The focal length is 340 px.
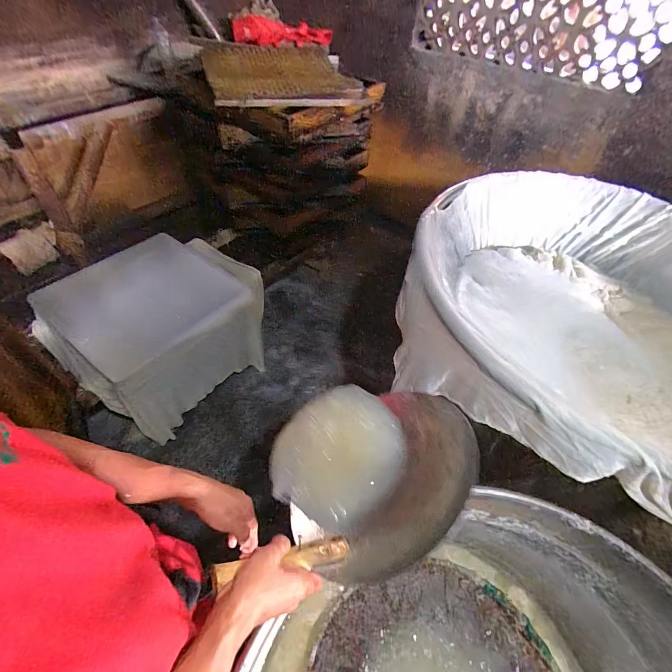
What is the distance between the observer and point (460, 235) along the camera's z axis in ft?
3.26

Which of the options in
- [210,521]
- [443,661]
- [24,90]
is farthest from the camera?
[24,90]

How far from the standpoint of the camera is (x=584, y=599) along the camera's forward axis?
71.0 cm

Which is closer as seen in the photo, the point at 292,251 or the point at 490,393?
the point at 490,393

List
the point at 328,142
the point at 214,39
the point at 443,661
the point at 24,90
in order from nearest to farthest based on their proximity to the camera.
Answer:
1. the point at 443,661
2. the point at 328,142
3. the point at 24,90
4. the point at 214,39

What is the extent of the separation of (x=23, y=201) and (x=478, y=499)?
183.3 centimetres

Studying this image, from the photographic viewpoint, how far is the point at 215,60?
1.60 m

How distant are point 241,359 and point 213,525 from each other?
114.4cm

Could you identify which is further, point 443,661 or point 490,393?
point 443,661

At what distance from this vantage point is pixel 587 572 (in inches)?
25.67

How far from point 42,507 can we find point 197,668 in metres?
0.21

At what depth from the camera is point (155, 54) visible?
4.531 ft

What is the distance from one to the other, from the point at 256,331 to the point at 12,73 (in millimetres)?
1388

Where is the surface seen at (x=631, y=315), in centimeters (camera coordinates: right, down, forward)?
(79.8, -5.5, 91.0)

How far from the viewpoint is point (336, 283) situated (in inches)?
74.16

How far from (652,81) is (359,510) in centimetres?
196.8

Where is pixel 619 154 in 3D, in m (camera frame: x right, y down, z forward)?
(1.355, -0.869, 1.612)

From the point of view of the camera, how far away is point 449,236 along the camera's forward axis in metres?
0.93

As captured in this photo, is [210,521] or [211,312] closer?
[210,521]

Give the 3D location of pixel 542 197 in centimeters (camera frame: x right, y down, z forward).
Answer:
(64.7, -43.3, 105.8)

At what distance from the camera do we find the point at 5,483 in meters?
0.23

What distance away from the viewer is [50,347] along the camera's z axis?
1.17 meters

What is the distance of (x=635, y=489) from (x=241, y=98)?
1.32 m
